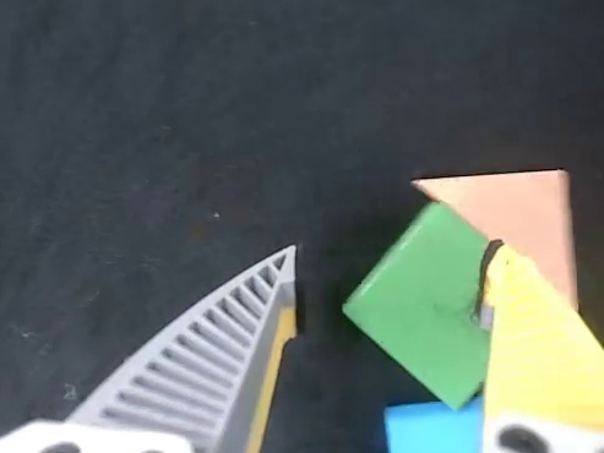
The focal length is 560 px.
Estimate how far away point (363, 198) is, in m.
0.138
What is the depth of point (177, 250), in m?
0.139
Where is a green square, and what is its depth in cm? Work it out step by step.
Pixel: (423, 307)
Endpoints: (397, 362), (482, 262)
Size in the image = √((482 − 397)² + (362 − 262)²) = 131 px
True size ≈ 3.1 cm
Distance from the camera = focal length × true size / size in the image = 560 × 3.1 / 131 = 13.3 cm
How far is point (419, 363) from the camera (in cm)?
13.2
